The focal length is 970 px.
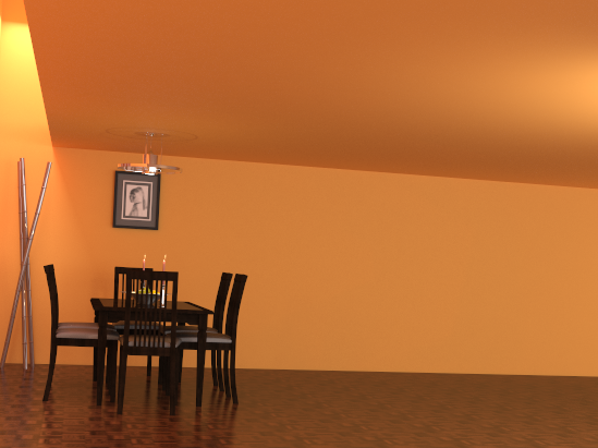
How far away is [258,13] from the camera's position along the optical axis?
3.36m

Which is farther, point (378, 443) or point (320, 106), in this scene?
point (320, 106)

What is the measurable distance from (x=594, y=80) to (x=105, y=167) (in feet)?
15.2

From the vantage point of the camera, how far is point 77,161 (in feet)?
25.4

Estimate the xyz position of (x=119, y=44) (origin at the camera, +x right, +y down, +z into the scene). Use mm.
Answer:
(-719, -718, 3945)

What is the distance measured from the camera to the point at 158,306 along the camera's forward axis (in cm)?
592

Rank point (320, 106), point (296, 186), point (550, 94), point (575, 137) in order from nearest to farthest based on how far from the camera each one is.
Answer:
point (550, 94)
point (320, 106)
point (575, 137)
point (296, 186)

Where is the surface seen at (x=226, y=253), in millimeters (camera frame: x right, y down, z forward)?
(-601, 245, 7997)

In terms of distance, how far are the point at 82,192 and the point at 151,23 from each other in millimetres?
4367

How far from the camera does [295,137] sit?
6.44 m

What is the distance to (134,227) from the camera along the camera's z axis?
308 inches

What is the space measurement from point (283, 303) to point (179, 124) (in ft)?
7.97

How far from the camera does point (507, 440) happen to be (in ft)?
16.4

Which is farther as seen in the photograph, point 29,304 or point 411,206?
point 411,206

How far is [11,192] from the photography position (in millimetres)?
7635

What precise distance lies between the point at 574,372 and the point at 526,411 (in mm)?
2718

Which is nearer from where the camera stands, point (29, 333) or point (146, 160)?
point (146, 160)

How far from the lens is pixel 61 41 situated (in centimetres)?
397

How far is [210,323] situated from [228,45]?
4387mm

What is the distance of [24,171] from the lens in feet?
24.0

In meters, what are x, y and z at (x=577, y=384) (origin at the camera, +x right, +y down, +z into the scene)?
(2.34, 1.34, 7.99)

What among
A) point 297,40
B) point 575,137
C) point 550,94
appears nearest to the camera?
point 297,40

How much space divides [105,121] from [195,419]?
2037 mm
